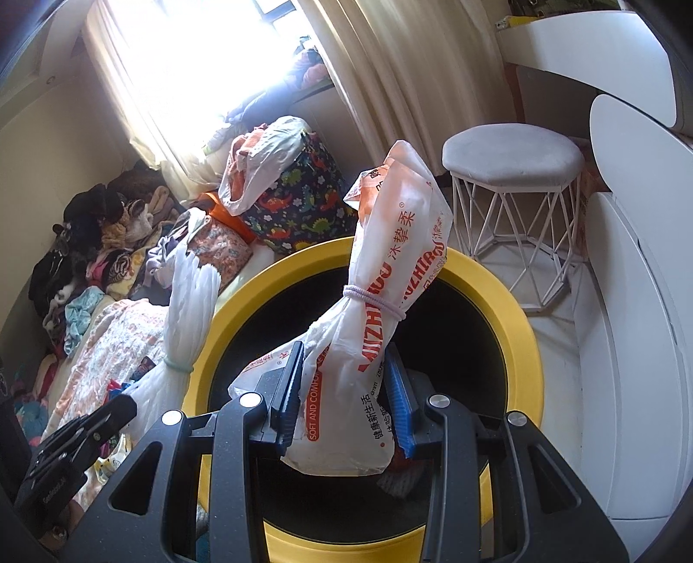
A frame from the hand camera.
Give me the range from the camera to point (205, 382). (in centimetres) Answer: approximately 19.2cm
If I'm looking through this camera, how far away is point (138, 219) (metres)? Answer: approximately 1.295m
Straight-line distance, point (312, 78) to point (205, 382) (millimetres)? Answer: approximately 1271mm
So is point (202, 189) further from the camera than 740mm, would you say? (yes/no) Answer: yes
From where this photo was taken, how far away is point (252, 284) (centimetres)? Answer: approximately 24.9cm
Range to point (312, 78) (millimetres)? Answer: approximately 939mm
